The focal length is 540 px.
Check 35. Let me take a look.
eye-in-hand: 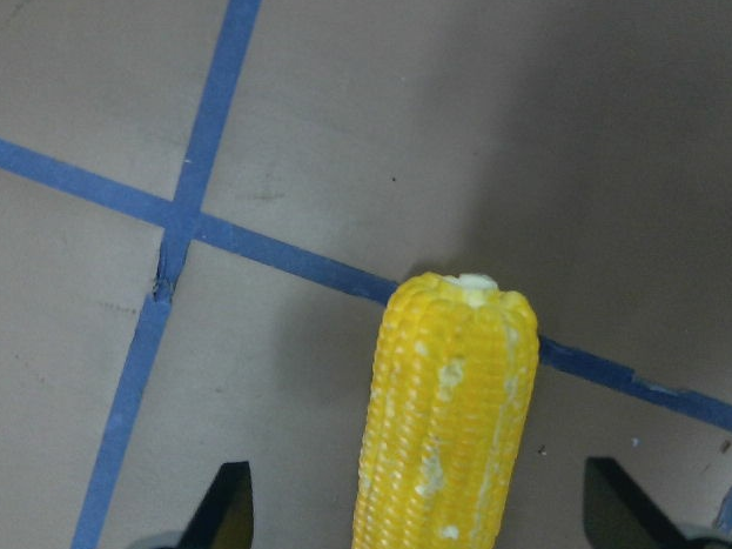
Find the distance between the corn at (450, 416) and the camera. 15.8 cm
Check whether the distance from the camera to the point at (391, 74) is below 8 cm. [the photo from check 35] no
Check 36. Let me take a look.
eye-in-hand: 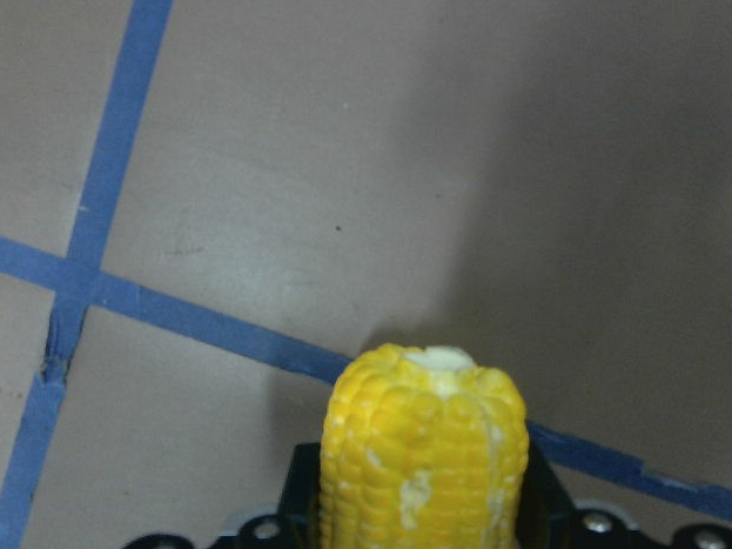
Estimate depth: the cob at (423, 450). 11.9 cm
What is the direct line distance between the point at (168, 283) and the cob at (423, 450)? 8.9 cm
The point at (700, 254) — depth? 15.6 cm
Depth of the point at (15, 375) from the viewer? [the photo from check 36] 16.4 cm
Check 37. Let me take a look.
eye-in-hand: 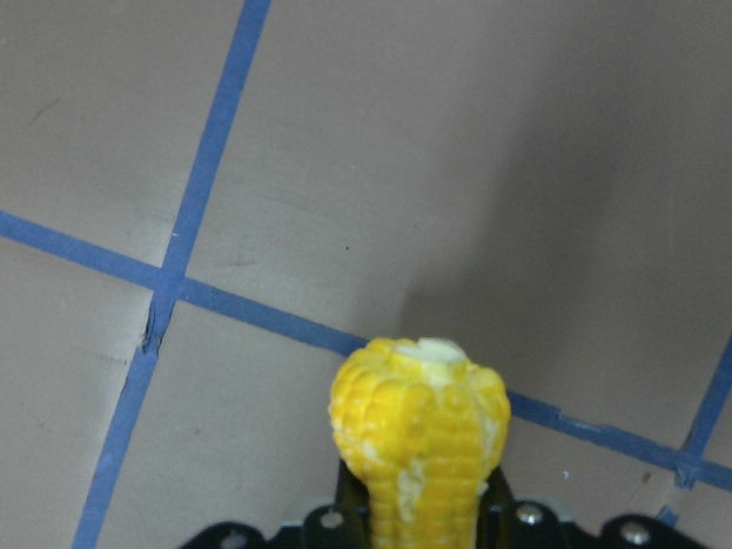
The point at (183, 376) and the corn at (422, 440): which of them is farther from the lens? the point at (183, 376)
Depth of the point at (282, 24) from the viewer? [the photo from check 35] 18.2 cm
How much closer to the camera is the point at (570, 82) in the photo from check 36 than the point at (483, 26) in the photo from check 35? 3.0 cm
